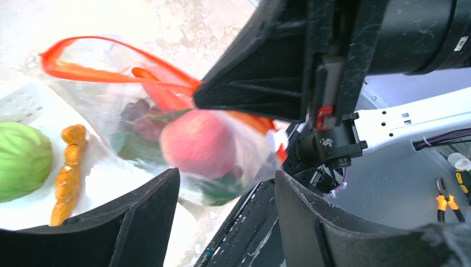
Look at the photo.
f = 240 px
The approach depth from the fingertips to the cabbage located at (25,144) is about 96 millimeters.
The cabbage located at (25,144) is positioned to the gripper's left.
